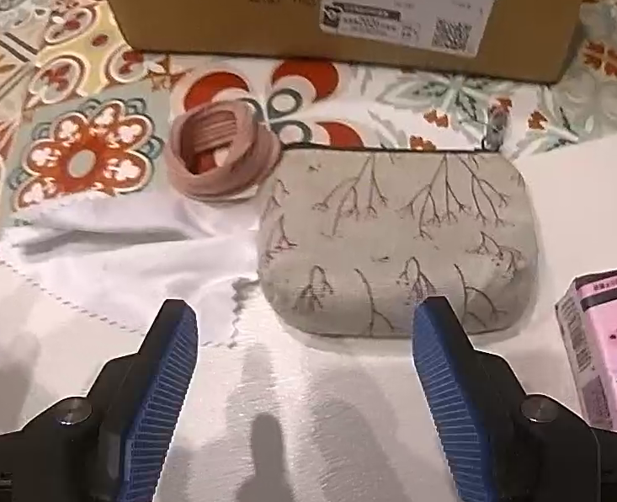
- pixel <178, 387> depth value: 10.4 cm
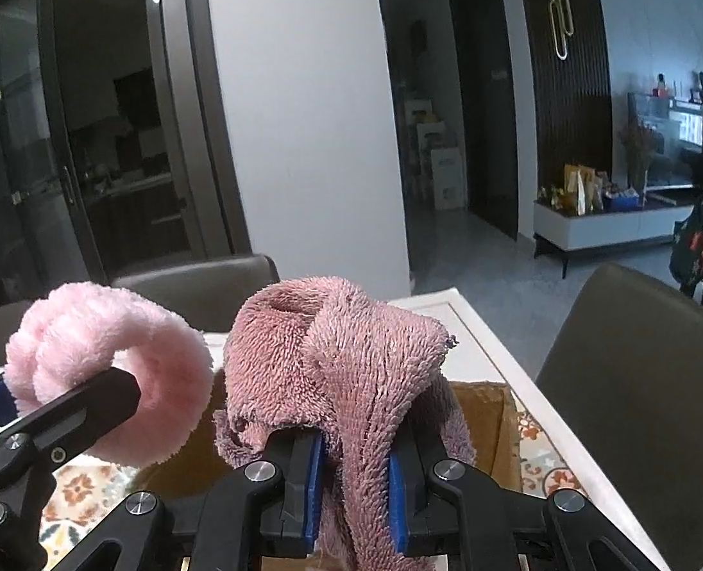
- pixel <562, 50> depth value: 185.6 cm
